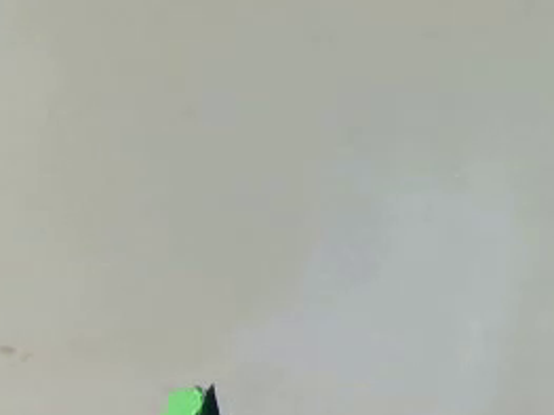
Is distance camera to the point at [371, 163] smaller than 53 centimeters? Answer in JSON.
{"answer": true}
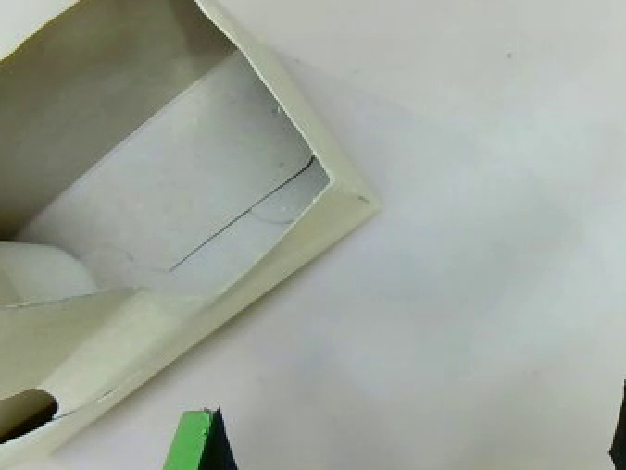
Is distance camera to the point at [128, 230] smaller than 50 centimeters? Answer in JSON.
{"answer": true}
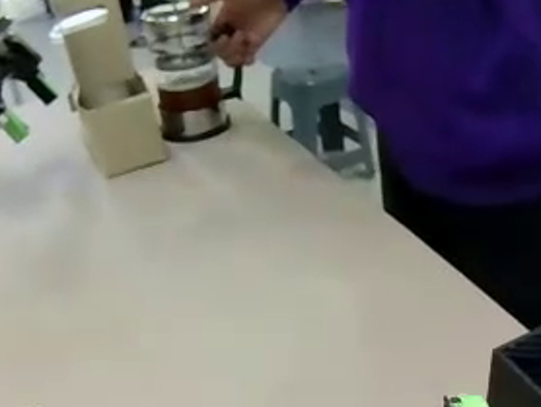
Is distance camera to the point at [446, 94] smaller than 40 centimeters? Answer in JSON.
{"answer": false}
